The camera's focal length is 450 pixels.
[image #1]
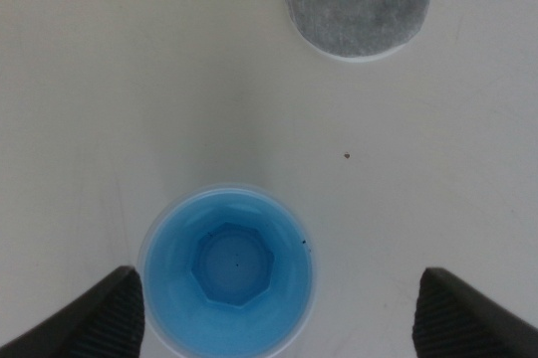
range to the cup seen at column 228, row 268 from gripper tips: 12.9 cm
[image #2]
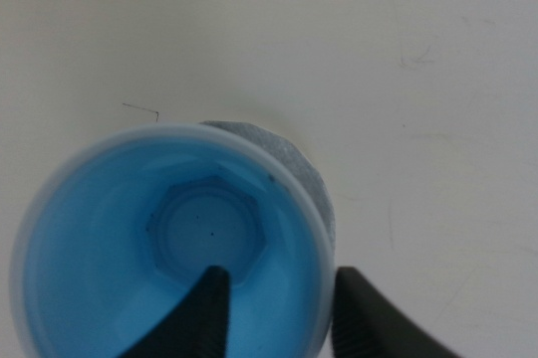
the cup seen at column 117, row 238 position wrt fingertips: 4.6 cm left / 0.9 cm up / 1.7 cm forward
